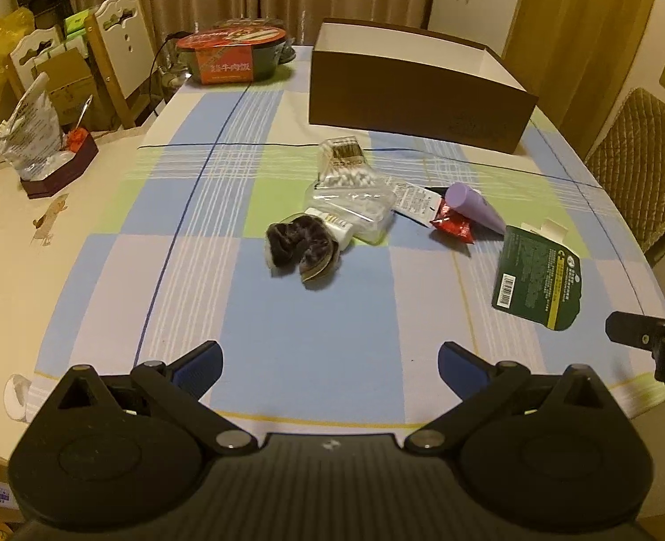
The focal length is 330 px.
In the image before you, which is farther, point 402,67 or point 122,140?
point 122,140

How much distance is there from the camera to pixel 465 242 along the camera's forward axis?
1.024 feet

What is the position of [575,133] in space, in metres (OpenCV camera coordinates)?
(0.836, -0.463, 0.833)

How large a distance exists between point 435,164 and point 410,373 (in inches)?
11.26

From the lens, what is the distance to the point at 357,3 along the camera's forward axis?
3.804ft

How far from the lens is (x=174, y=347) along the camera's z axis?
24.1 centimetres

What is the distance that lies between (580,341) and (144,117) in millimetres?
1444

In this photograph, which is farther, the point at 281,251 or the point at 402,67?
the point at 402,67

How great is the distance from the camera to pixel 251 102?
0.477 meters

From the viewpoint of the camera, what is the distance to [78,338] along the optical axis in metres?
0.231

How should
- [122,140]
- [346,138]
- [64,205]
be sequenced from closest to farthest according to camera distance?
[346,138]
[64,205]
[122,140]

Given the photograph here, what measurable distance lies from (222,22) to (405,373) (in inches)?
28.89

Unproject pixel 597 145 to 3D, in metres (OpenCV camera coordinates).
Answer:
(0.936, -0.432, 0.821)

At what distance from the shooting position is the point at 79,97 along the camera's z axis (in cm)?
75.9

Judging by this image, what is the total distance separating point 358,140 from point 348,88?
0.244 ft

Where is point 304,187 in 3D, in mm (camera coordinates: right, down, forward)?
(-32, -93, 363)

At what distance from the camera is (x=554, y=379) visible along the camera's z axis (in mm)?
80

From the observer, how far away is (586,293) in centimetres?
30.4

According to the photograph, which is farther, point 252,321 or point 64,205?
point 64,205

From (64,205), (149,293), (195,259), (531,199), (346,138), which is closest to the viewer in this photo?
(149,293)

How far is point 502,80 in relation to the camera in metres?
0.463

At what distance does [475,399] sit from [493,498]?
35 mm

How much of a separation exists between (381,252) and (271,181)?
0.153m
